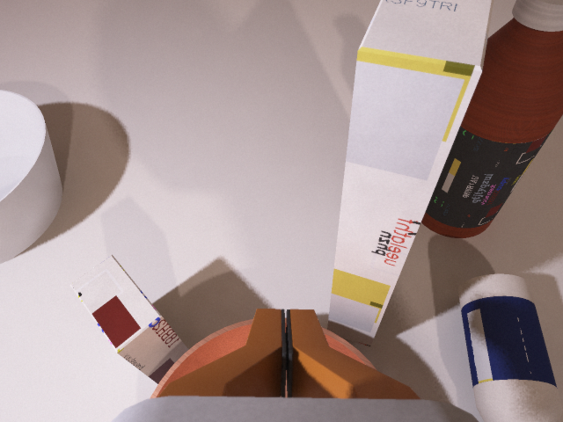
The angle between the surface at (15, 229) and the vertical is 17°.
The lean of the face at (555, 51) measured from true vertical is 30°.
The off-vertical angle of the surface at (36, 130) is 16°.
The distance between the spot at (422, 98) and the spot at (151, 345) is 7.7 inches.
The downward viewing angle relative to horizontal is 55°.
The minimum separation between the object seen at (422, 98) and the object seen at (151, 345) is 3.7 inches.
